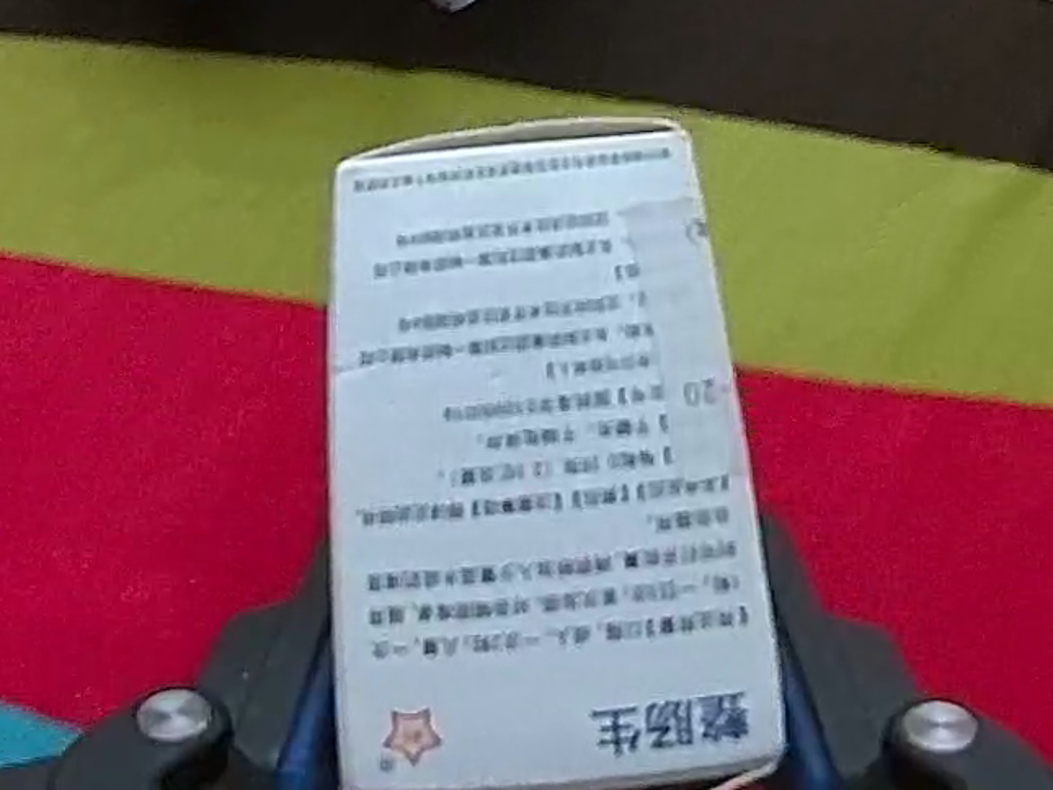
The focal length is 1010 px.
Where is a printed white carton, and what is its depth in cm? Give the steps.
Location: (549, 462)
Endpoints: (328, 483), (748, 449)
Apparent span = √((748 − 328)² + (483 − 449)²) = 421 px
Real span ≈ 4.0 cm
Depth = focal length × real span / apparent span = 1010 × 4.0 / 421 = 9.6 cm
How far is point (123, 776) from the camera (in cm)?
6.9
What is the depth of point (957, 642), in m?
0.118
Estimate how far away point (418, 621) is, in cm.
8.6
